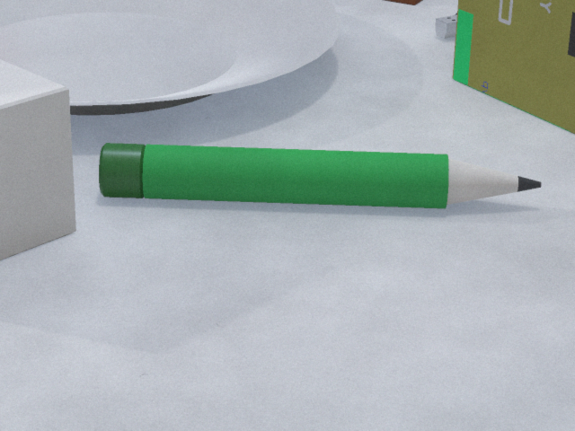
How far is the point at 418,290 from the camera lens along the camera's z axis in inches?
15.73

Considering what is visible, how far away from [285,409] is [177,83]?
0.225 m

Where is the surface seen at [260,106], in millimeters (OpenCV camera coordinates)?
(-11, -42, 531)

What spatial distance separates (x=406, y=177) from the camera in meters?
0.439

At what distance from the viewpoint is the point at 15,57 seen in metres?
0.564

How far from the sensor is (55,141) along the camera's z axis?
41.0cm

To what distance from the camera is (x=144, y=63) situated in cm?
56.1

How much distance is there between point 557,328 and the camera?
382mm

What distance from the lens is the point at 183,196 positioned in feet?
1.462

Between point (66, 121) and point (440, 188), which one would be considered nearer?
point (66, 121)

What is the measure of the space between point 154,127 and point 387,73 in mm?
111

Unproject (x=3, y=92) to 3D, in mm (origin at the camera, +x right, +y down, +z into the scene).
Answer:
(-83, -36, 402)

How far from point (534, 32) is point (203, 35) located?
15.1 cm

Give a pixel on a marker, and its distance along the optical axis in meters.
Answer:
(297, 176), 0.440 meters

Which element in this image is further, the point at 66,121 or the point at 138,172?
the point at 138,172

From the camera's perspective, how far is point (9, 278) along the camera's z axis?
0.401 m

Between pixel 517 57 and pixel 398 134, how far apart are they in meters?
0.059

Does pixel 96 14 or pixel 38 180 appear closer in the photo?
pixel 38 180
